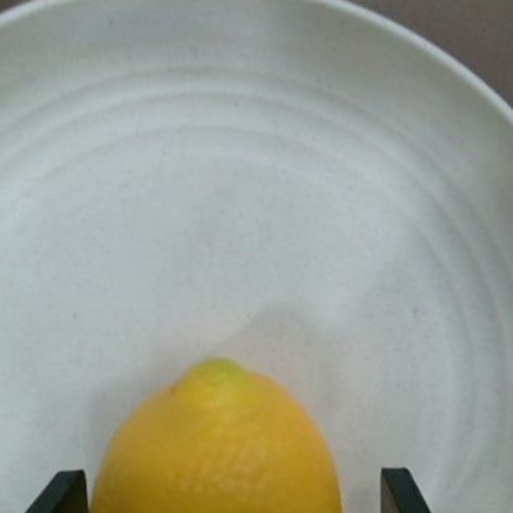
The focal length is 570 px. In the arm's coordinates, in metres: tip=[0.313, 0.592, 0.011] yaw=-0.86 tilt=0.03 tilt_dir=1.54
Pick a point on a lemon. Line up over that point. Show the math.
Lemon: at (219, 503)
Going straight down, the gripper lands at: (233, 484)
Offset right in the image ≈ 0.001 m
Offset up in the image ≈ 0.015 m (measured in the arm's xy plane; from this camera angle, the point appears below the landing spot)
Image right, in the arm's axes = (cos(yaw), sin(yaw)) = (cos(-0.86), sin(-0.86)) = (0.652, -0.758)
Image up, in the arm's axes = (-sin(yaw), cos(yaw)) = (0.758, 0.652)
Move = offset right * image right + offset up * image up = 0.001 * (0.652, -0.758) + 0.015 * (0.758, 0.652) = (0.012, 0.009) m
Goal = tip + move = (0.313, 0.592) + (0.012, 0.009) = (0.325, 0.601) m
Distance to move = sqrt(0.012^2 + 0.009^2) = 0.015 m
Lined up already (within 0.02 m)? 0.015 < 0.02, so yes
